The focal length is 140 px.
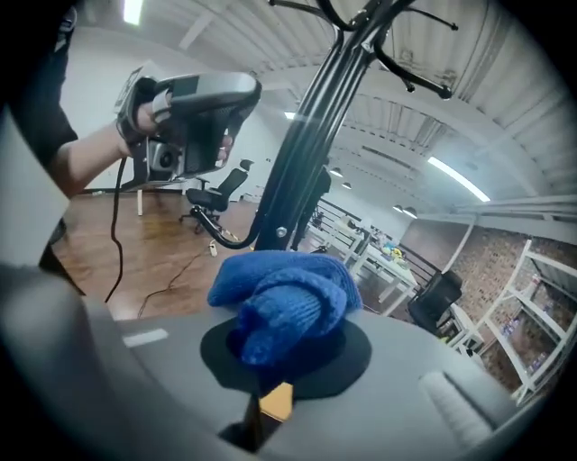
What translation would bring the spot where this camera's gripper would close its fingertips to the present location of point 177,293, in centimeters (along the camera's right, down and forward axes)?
(-102.0, 53.5, 83.5)

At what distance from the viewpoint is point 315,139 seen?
128 mm

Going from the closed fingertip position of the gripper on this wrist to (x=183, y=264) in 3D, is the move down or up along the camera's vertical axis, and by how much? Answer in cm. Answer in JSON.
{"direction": "down", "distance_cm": 34.1}

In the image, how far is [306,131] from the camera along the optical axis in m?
0.125

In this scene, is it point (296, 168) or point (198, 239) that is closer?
point (296, 168)

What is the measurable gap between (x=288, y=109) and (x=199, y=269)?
3988 millimetres

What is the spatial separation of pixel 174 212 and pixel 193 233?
736 millimetres

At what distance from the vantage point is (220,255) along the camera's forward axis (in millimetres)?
1569

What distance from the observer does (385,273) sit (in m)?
2.984

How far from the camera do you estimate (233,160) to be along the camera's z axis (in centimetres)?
315.4

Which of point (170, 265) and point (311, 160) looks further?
point (170, 265)

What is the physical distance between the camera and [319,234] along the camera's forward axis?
397.0cm

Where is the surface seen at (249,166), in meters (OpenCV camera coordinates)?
(-0.674, -0.991, 2.021)

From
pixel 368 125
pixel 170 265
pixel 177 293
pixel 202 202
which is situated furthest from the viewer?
pixel 368 125

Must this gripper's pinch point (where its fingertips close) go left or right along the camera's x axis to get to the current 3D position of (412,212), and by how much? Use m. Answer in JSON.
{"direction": "right", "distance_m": 3.740}

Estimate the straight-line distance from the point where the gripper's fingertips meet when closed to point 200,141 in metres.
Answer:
0.182

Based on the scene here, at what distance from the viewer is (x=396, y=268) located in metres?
1.521

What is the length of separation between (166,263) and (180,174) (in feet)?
5.222

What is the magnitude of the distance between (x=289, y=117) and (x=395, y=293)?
462.2 cm

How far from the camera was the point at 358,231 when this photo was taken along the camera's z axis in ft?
8.016

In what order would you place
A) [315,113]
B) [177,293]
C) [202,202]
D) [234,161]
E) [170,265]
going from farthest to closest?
[234,161] → [202,202] → [170,265] → [177,293] → [315,113]

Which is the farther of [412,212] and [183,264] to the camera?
[412,212]

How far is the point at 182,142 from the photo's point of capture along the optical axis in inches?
4.63

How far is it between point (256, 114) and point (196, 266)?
3.734 metres

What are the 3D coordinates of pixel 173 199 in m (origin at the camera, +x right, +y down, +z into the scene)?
(-2.444, -0.591, 2.277)

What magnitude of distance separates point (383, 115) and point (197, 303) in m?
3.792

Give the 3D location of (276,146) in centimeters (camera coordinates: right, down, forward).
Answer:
(-48.1, -260.9, 395.4)
